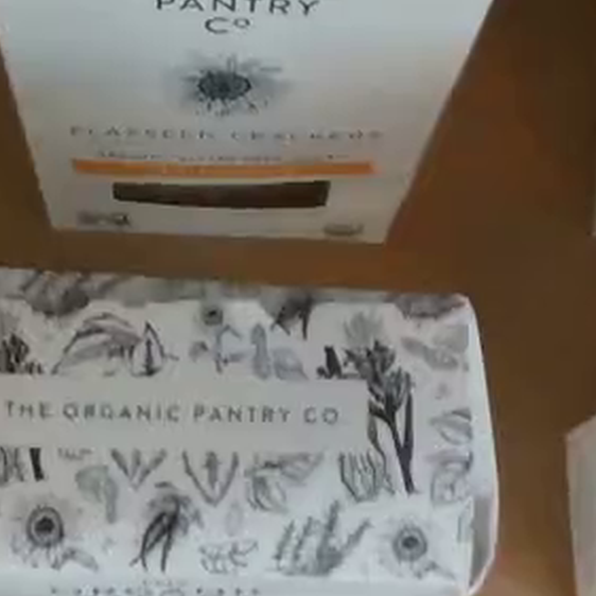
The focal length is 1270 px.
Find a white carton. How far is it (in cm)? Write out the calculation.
Position in the image: (240, 75)
Endpoints: (11, 78), (457, 78)
Size in pixels = 457 - 11 = 446 px
True size: about 11.8 cm
Depth = focal length * true size / size in pixels = 1270 * 11.8 / 446 = 33.6 cm
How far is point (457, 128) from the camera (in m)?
0.469
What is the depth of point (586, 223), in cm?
45.8
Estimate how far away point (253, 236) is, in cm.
45.8
